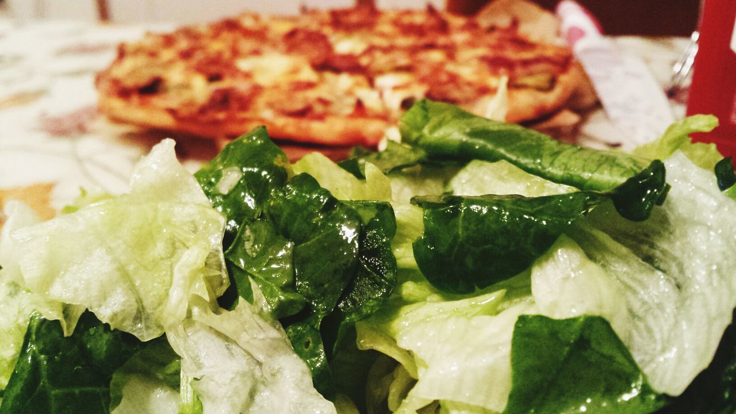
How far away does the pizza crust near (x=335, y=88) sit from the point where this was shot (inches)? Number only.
18.1
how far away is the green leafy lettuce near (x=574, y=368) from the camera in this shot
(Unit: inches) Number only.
7.7
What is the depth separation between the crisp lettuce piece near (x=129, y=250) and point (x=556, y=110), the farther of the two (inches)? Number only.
9.1
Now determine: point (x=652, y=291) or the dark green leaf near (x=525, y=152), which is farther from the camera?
dark green leaf near (x=525, y=152)
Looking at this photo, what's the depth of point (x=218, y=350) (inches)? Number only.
8.4
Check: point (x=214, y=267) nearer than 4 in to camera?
no
